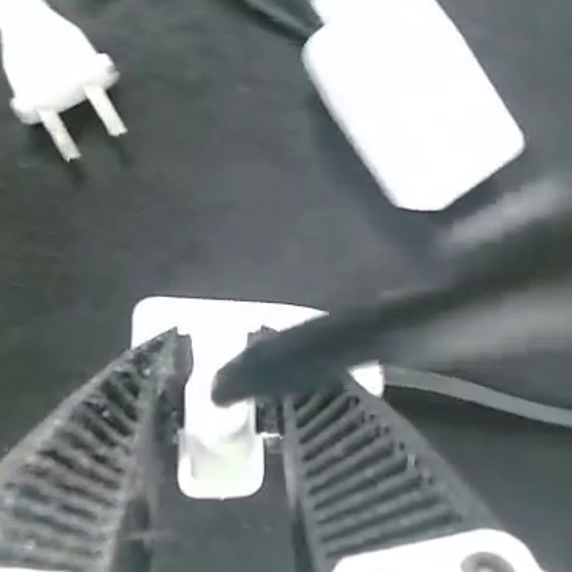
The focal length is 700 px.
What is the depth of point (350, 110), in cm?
16.8
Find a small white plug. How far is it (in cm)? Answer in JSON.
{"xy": [217, 439], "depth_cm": 11.8}
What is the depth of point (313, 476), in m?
0.09
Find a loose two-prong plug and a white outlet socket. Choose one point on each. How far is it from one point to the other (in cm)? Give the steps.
Loose two-prong plug: at (47, 57), depth ~ 16.8 cm
White outlet socket: at (413, 95), depth ~ 16.3 cm
Offset across the image ~ 8.7 cm
Depth offset = 16.8 - 16.3 = 0.5 cm
Distance = sqrt(offset across the image**2 + depth offset**2) = sqrt(8.7**2 + 0.5**2) = 8.7 cm
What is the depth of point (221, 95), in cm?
18.3
